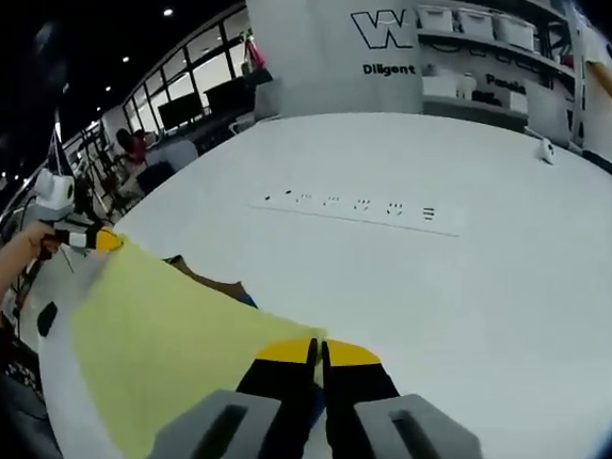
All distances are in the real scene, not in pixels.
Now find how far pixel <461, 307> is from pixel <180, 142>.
229.3 cm
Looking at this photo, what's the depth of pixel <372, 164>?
36.2 cm
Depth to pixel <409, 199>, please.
26.7 cm
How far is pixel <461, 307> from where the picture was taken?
14.2 cm
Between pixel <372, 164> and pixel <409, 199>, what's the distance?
12.0 cm
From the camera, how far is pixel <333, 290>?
18.7 cm
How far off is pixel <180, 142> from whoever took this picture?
178.8 cm
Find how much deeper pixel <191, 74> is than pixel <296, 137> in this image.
241.3 cm
